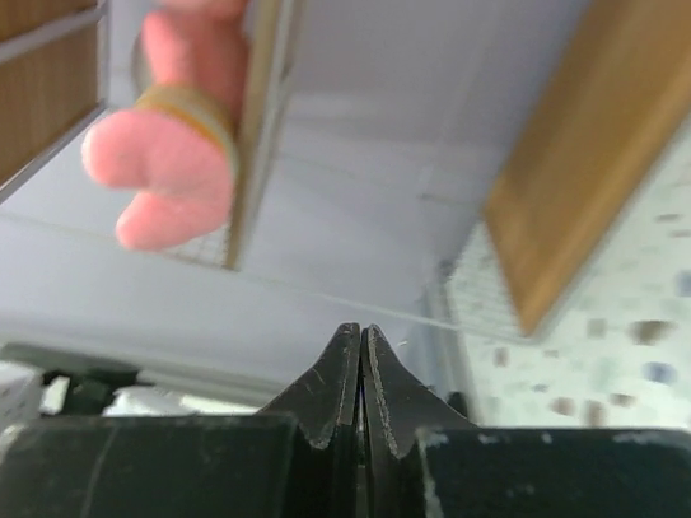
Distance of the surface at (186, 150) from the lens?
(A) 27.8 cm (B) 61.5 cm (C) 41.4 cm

A

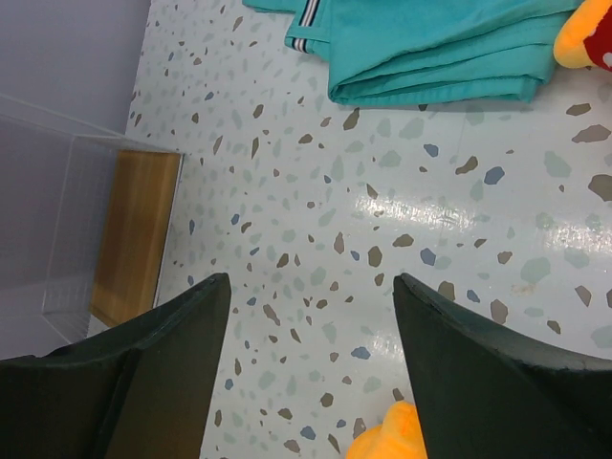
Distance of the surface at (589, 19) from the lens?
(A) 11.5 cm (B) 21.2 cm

B

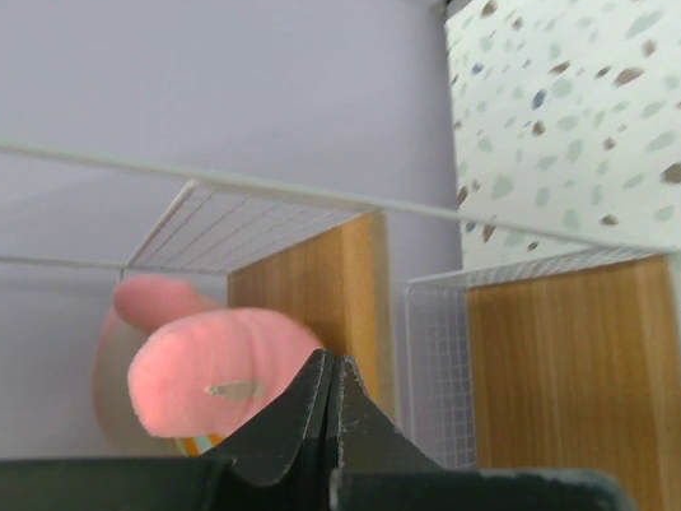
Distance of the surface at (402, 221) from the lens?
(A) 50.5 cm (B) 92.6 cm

A

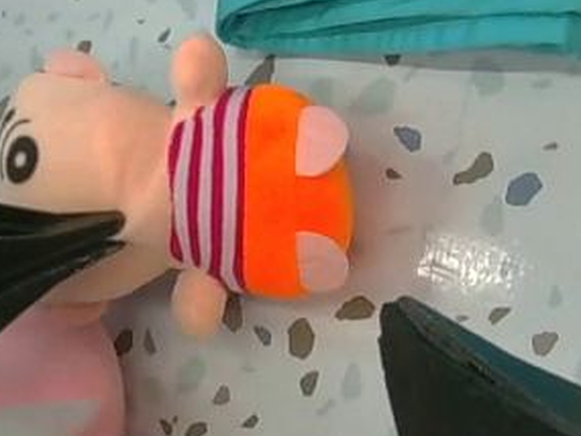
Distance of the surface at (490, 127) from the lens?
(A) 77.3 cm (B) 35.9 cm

B

